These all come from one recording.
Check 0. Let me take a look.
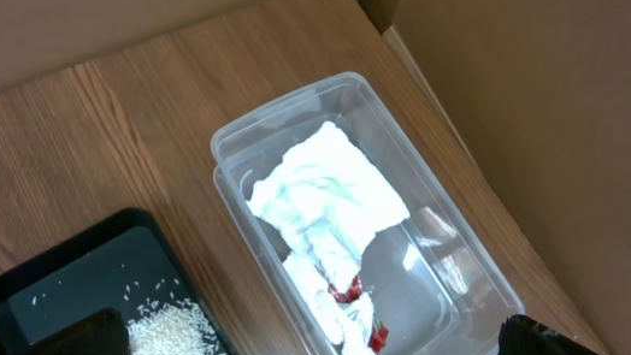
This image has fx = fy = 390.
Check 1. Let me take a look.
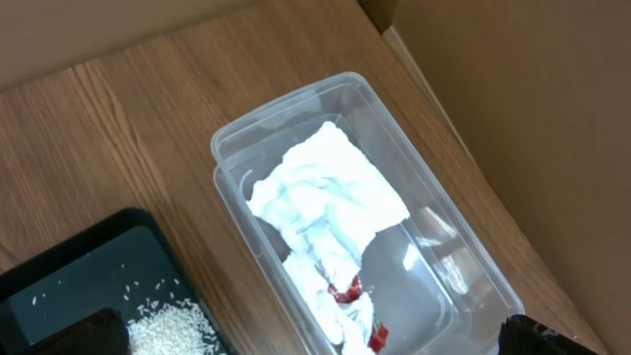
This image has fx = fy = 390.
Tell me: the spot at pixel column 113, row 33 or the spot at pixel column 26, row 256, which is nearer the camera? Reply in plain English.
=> Looking at the spot at pixel column 113, row 33 and the spot at pixel column 26, row 256, the camera sits closer to the spot at pixel column 26, row 256.
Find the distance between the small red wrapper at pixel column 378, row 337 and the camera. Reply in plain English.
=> Measured from the camera, the small red wrapper at pixel column 378, row 337 is 40.6 centimetres away.
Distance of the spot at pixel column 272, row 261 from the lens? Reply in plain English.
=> The z-distance from the camera to the spot at pixel column 272, row 261 is 37.2 centimetres.
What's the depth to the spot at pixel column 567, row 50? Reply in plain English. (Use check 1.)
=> The spot at pixel column 567, row 50 sits 41.2 centimetres from the camera.
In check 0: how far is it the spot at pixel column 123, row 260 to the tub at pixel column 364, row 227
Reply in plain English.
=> In the real scene, the spot at pixel column 123, row 260 and the tub at pixel column 364, row 227 are separated by 26.4 centimetres, point to point.
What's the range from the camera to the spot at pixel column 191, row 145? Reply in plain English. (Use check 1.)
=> The estimated depth of the spot at pixel column 191, row 145 from the camera is 47.6 centimetres.
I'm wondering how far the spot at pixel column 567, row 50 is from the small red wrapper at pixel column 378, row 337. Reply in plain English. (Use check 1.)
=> Straight-line distance, the small red wrapper at pixel column 378, row 337 to the spot at pixel column 567, row 50: 36.3 centimetres.
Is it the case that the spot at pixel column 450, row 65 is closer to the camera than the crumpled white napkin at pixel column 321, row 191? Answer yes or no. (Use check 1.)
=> No.
